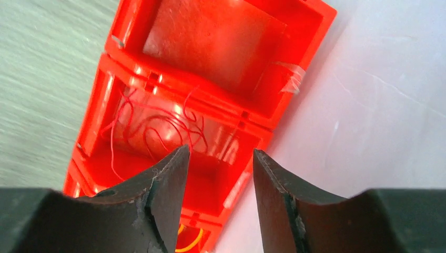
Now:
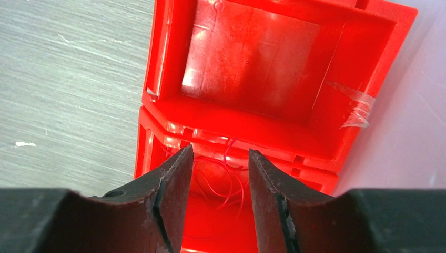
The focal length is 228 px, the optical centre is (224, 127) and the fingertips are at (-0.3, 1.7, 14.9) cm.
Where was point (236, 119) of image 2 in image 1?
[195, 80]
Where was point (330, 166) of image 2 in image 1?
[267, 123]
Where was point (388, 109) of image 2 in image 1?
[313, 83]
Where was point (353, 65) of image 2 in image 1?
[292, 47]
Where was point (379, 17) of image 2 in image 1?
[313, 10]
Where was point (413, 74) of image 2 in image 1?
[330, 58]
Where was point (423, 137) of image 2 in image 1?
[333, 99]
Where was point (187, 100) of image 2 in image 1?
[149, 58]
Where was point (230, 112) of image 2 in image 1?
[188, 74]
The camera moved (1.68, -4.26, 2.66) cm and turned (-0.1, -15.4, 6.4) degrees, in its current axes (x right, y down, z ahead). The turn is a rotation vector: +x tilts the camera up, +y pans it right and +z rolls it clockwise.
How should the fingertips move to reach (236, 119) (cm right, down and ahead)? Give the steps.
Same point in image 1: (195, 80)
Lens distortion: small
With the camera's turn undone = (195, 80) rotated by (0.1, 15.4, -6.4) degrees = (251, 80)
Parallax in y = 80 − 119 = -39 px
Pixels from centre = 80 − 127 = -47 px
Depth = (focal length × move down − pixels from centre × move ahead) / parallax = (228 × (-4.26) − (-47) × 2.66) / (-39) = (-971.28 − (-125.02)) / (-39) = -846.26 / (-39) = 21.7 cm
Right of the camera = (x − centre x) × depth / focal length = (236 − 224) × 21.7 / 228 = 1.1 cm
Down from the camera = (y − centre y) × depth / focal length = (119 − 127) × 21.7 / 228 = -0.8 cm
Offset = (right, down, depth) − fingertips = (1.1, -0.8, 21.7) − (-0.3, 1.7, 14.9) = (1.4, -2.5, 6.8) cm
Is that point where the fingertips would close? no
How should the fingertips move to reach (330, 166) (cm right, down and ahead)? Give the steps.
Same point in image 1: (267, 123)
Lens distortion: small
With the camera's turn undone = (267, 123) rotated by (0.1, 15.4, -6.4) degrees = (335, 113)
Parallax in y = 113 − 166 = -53 px
Pixels from centre = 113 − 127 = -14 px
Depth = (focal length × move down − pixels from centre × move ahead) / parallax = (228 × (-4.26) − (-14) × 2.66) / (-53) = (-971.28 − (-37.24)) / (-53) = -934.04 / (-53) = 17.6 cm
Right of the camera = (x − centre x) × depth / focal length = (330 − 224) × 17.6 / 228 = 8.2 cm
Down from the camera = (y − centre y) × depth / focal length = (166 − 127) × 17.6 / 228 = 3.0 cm
Offset = (right, down, depth) − fingertips = (8.2, 3.0, 17.6) − (-0.3, 1.7, 14.9) = (8.5, 1.3, 2.7) cm
Is that point where the fingertips would close? no
